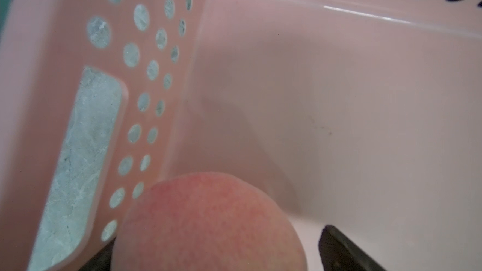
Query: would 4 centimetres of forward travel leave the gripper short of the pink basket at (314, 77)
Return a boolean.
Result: True
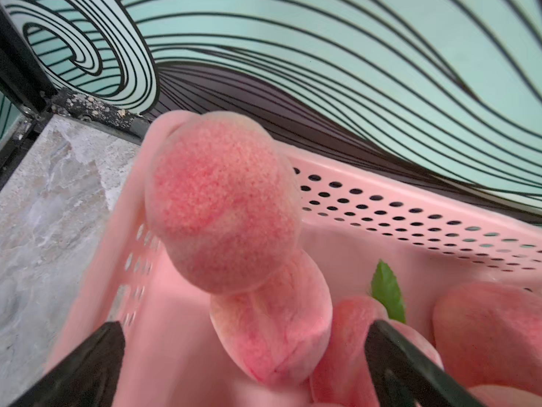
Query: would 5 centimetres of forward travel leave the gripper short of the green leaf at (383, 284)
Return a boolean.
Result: True
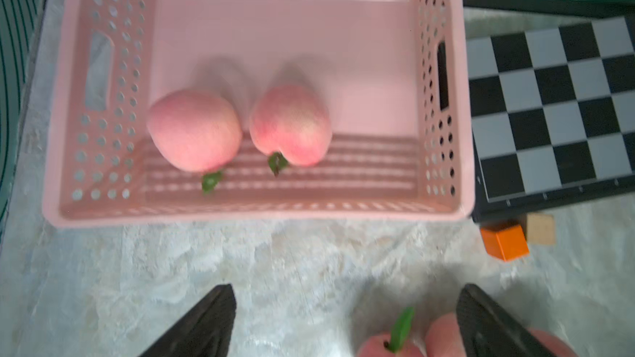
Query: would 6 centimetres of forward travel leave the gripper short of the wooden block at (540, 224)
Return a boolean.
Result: True
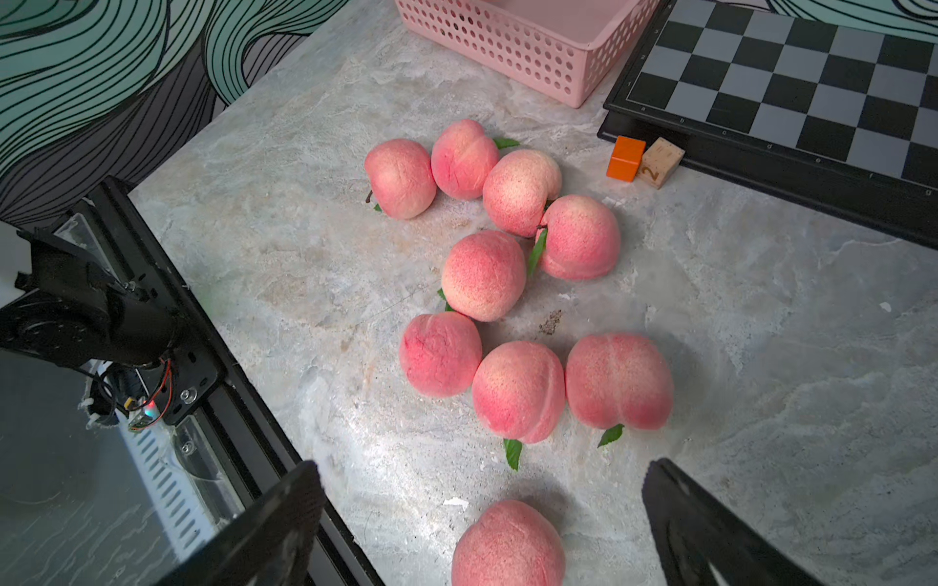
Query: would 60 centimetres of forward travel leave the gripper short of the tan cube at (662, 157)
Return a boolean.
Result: False
